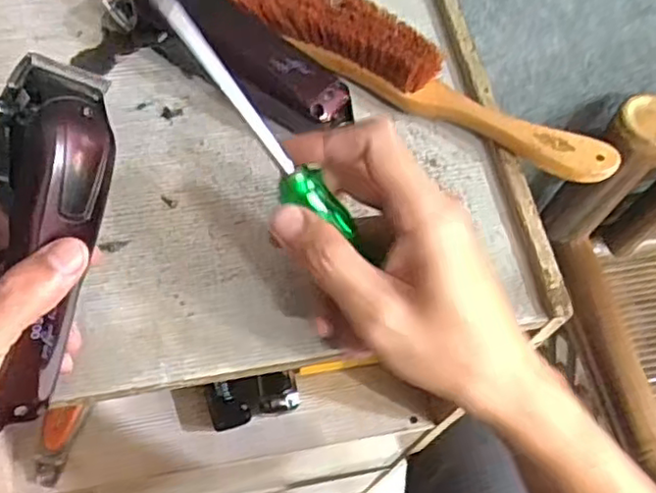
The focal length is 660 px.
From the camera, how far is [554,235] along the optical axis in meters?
0.94

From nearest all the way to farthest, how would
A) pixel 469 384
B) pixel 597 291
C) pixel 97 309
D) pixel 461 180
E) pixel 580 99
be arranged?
pixel 469 384
pixel 97 309
pixel 461 180
pixel 580 99
pixel 597 291

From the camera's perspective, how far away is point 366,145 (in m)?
0.29

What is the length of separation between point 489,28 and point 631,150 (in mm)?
247

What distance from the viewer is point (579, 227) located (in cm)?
89.3

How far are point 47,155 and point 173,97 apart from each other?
5.61 inches

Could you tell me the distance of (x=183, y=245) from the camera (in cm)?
37.2

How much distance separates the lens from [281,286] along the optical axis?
0.36 meters

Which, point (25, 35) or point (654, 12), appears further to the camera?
point (654, 12)

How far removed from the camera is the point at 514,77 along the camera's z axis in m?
0.71

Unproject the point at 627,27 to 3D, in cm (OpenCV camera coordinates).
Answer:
(30.9, -22.7, 68.8)

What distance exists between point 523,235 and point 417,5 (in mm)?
185

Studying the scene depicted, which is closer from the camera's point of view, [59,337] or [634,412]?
[59,337]

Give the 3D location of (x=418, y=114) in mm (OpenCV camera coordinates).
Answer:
(56, -82, 411)

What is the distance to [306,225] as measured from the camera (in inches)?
11.75

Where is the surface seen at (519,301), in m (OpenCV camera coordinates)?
(0.107, 0.031, 0.374)

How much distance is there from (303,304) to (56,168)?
0.14 m

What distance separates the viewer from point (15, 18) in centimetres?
43.3

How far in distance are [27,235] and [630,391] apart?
79.4 centimetres

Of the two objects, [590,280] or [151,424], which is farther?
[590,280]

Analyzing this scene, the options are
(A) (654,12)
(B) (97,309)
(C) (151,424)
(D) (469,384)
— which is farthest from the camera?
(A) (654,12)

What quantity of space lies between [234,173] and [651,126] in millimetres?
545

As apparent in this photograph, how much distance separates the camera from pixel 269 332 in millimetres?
353
